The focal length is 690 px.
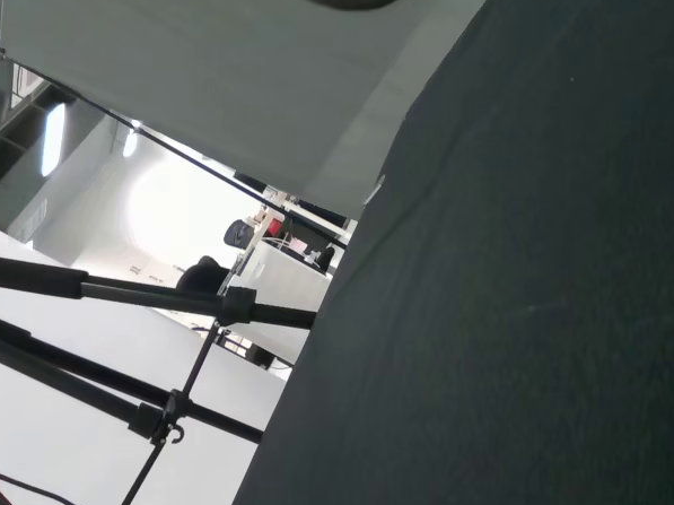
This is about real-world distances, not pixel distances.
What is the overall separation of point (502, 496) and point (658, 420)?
59 mm

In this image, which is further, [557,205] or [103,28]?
[103,28]

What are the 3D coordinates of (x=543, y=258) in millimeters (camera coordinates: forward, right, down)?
(257, 77, 2)

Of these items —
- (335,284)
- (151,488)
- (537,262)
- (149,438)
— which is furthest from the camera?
(151,488)

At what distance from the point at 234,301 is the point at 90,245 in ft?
23.12

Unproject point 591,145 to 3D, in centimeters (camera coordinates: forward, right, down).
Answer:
(27.2, 10.0, -4.2)

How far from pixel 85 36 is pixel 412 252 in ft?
2.84

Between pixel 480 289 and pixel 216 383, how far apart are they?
1.93m

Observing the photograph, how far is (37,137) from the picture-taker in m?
6.94

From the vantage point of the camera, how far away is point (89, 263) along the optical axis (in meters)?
7.25

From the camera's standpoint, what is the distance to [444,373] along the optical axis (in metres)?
0.29

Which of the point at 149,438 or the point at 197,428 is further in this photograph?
the point at 197,428

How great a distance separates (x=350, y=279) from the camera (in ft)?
1.98

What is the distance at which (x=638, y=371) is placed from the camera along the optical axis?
0.17 meters

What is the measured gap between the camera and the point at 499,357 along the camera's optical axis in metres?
0.25

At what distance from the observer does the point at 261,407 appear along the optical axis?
2.20 meters

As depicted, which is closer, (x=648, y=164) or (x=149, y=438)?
(x=648, y=164)

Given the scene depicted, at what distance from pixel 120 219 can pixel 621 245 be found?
7.61 metres

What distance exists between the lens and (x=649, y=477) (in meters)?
0.15

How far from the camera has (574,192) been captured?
0.863 feet

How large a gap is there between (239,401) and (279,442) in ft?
5.55

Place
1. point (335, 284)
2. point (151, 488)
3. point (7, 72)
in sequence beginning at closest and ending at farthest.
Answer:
point (335, 284)
point (151, 488)
point (7, 72)

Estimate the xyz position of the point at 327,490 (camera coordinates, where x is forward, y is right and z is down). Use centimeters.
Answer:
(35.0, -0.5, 12.0)
